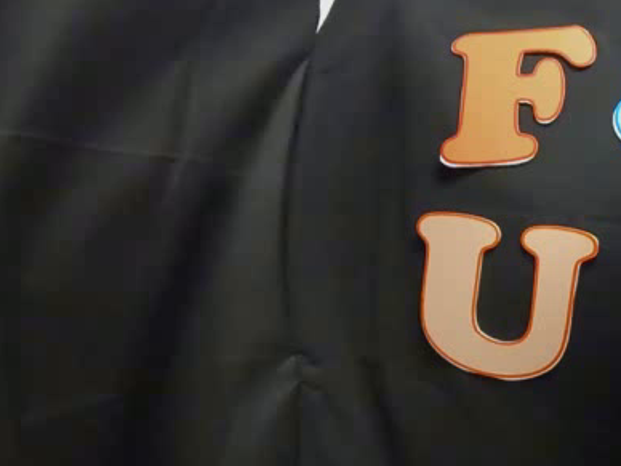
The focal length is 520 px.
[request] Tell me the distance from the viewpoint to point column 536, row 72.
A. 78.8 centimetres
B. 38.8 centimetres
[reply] A
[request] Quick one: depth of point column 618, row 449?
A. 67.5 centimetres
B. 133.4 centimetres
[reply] A
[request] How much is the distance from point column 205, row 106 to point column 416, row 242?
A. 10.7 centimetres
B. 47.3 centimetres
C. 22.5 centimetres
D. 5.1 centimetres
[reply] B
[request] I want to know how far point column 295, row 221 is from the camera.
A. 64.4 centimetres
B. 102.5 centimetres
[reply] B
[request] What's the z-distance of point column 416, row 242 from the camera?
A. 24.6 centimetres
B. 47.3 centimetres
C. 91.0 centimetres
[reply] C
